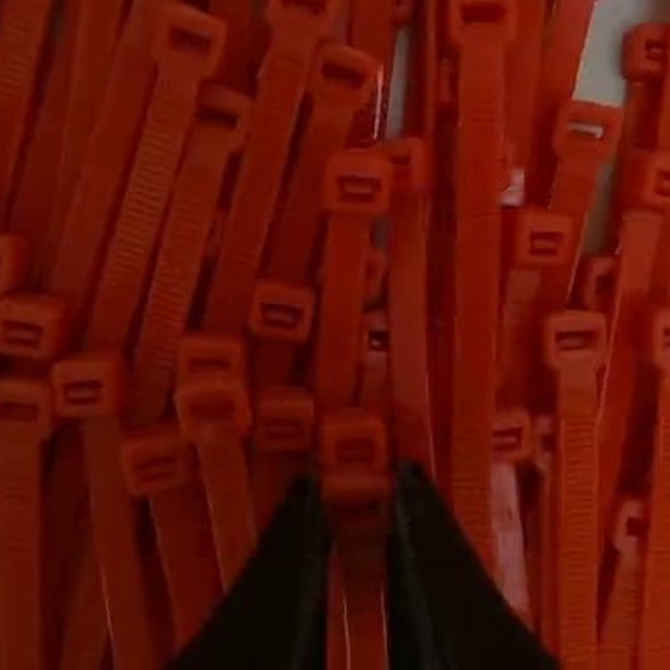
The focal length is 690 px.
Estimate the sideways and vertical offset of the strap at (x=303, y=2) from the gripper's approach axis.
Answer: 0.008m to the left, then 0.062m up.
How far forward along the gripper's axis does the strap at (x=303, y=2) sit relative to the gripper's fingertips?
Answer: 0.032m.
